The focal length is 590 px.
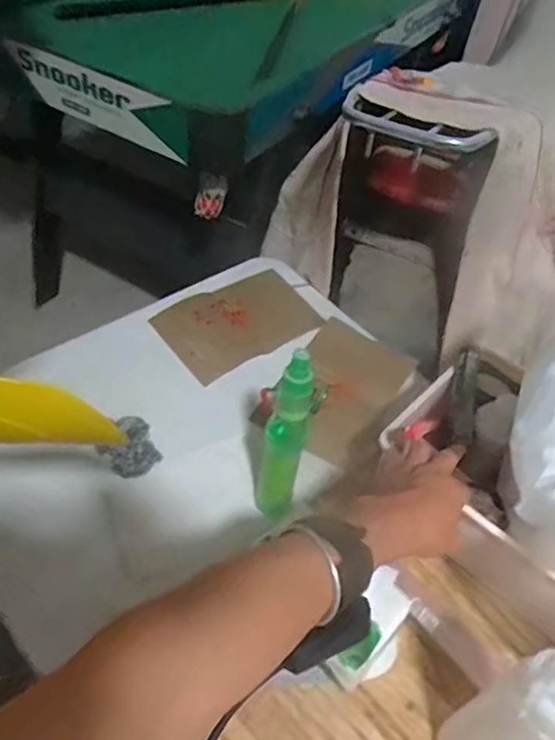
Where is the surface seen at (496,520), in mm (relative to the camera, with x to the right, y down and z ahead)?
(208, 143, 575)

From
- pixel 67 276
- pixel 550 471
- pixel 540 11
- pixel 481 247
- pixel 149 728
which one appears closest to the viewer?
pixel 149 728

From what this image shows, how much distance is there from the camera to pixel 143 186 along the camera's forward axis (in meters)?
1.416

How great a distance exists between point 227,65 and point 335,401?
3.115 ft

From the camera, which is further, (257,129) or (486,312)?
(257,129)

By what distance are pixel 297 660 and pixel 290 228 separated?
714mm

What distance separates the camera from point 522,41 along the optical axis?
4.252ft

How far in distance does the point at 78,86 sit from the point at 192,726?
3.136ft

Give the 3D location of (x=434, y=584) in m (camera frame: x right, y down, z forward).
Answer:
(0.160, 0.219, 0.619)

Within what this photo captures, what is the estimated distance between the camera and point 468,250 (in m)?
0.766

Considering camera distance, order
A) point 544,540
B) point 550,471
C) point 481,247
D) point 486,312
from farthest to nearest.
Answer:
point 486,312 → point 481,247 → point 544,540 → point 550,471

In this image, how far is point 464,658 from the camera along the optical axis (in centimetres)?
56.3

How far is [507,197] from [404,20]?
30.56 inches

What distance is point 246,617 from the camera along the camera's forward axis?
296 millimetres

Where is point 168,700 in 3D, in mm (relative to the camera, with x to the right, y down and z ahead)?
(-46, 137, 254)

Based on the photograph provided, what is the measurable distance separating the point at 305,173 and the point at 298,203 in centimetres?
5.0

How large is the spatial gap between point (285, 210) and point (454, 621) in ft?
2.121

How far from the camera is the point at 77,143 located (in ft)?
4.065

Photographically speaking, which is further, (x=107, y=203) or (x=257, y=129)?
(x=107, y=203)

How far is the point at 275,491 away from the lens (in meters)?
0.629

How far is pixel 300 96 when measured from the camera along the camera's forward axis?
0.999 meters

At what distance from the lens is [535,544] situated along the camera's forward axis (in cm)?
54.4

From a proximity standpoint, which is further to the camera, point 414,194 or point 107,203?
point 107,203
